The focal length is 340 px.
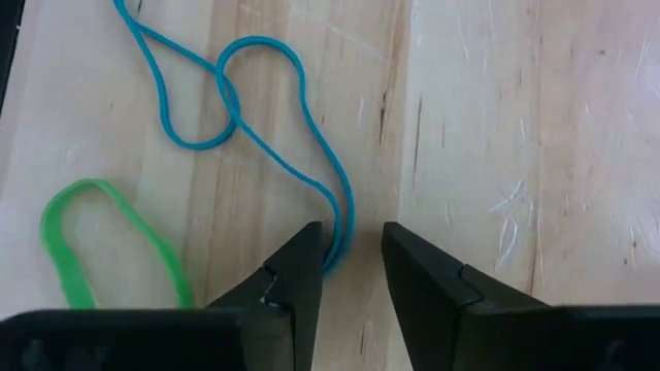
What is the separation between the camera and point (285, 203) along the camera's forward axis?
0.280 ft

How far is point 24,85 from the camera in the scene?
0.090 m

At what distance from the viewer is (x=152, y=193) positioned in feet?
0.281

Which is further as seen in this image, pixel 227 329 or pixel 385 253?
pixel 385 253

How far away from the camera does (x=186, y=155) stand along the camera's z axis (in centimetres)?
8.6

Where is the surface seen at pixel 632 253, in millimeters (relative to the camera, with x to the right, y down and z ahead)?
(81, 18, 88)

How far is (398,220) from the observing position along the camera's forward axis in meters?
0.086

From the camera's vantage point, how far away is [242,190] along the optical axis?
8.5 cm

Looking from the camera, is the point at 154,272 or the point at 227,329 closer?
the point at 227,329

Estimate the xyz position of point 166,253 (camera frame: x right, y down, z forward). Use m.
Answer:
(-0.041, 0.017, 0.084)

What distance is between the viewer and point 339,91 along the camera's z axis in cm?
8.8

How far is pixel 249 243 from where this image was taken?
0.085m

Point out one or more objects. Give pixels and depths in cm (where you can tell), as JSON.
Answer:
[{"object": "blue band", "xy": [270, 124]}, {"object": "bench", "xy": [516, 135], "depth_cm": 9.0}]

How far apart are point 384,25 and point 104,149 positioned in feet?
0.267

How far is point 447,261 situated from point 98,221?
86mm

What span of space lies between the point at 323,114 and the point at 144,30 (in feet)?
0.177

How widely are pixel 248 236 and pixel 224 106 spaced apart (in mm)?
34
